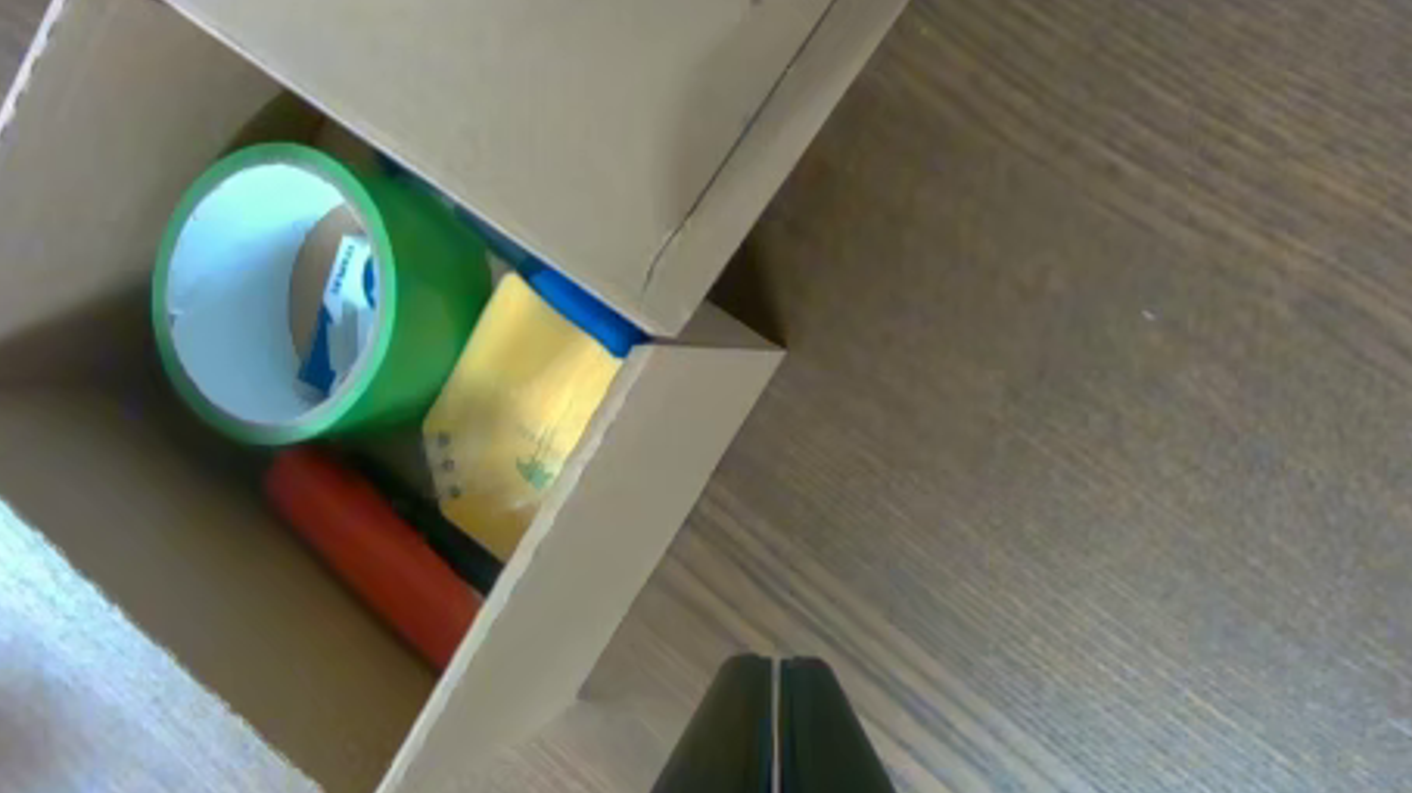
> How about the green tape roll, does it exceed 69 millimeters across?
A. Yes B. No
A.
> Please report the distance between the lens and the green tape roll.
A. 316 millimeters B. 171 millimeters C. 585 millimeters
A.
